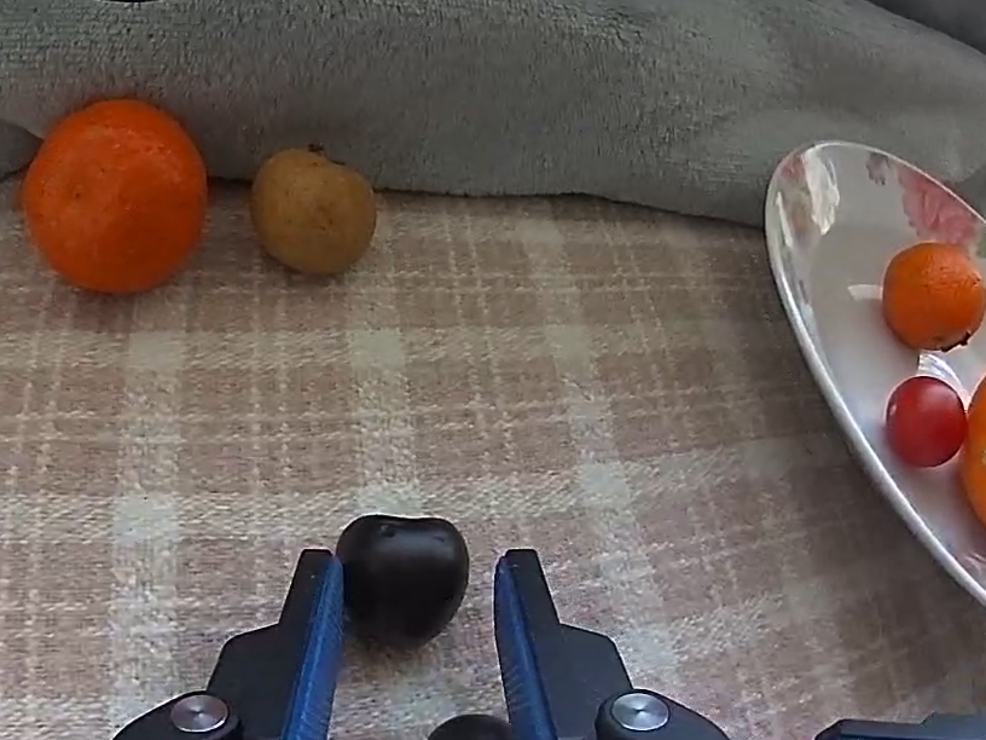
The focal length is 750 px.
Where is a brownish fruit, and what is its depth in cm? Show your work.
Position in the image: (315, 212)
Opposite edges: (253, 182), (369, 243)
Size in the image = sqrt((369 - 253)^2 + (243 - 182)^2) = 131 px
Physical size ≈ 2.9 cm
Distance from the camera = focal length * physical size / size in the image = 750 * 2.9 / 131 = 16.6 cm
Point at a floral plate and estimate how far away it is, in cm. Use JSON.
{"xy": [846, 207], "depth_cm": 21.3}
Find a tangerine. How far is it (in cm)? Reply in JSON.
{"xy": [115, 185], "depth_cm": 13.6}
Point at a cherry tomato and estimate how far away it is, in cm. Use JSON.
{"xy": [927, 414], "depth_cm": 16.9}
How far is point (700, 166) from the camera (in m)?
0.204
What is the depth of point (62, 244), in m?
0.138
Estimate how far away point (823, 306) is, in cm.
19.3
